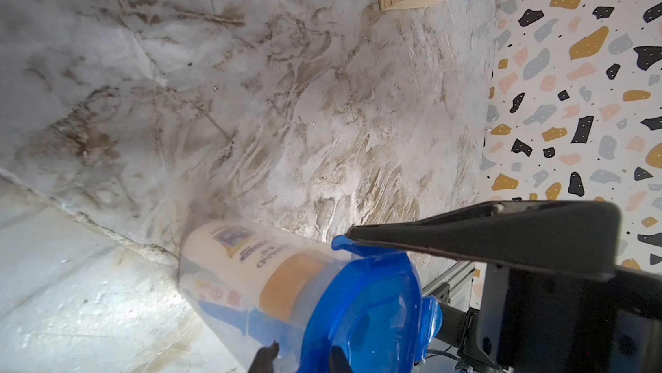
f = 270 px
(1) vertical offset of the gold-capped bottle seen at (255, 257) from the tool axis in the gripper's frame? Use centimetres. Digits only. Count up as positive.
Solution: +0.2
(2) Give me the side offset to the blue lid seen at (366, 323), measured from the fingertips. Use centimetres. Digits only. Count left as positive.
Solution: -2.6
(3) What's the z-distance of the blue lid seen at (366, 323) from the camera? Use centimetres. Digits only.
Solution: 11.5
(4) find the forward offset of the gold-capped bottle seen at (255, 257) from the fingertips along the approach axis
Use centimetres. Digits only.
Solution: 5.3
